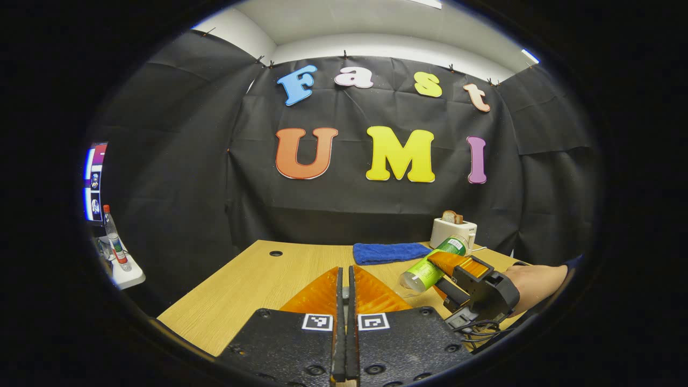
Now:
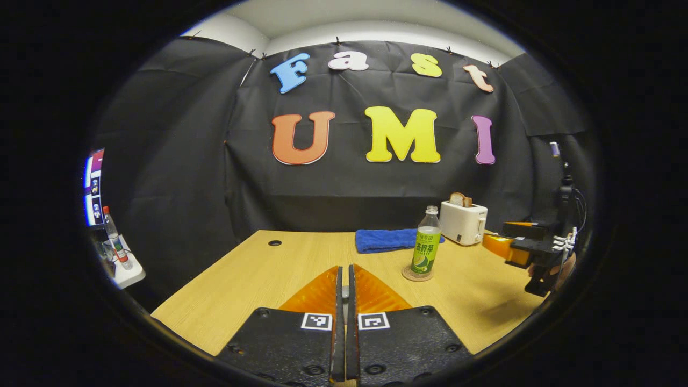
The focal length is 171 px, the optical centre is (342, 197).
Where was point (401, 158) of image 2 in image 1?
[398, 177]
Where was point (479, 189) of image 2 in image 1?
[470, 207]
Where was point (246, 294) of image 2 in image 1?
[249, 301]
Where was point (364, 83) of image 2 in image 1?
[367, 101]
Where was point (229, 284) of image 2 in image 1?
[235, 292]
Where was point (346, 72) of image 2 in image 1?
[351, 89]
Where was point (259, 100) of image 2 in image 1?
[264, 111]
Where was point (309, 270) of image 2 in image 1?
[312, 280]
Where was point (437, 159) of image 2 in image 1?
[432, 179]
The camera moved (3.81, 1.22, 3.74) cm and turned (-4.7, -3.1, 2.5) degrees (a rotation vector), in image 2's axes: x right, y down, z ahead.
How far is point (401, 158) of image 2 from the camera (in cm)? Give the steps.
Same point in image 1: (398, 177)
Lens distortion: too large to triangulate
Depth by eye ≈ 67.7 cm
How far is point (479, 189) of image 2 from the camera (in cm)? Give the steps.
Same point in image 1: (470, 207)
Lens distortion: too large to triangulate
Depth by eye ≈ 64.3 cm
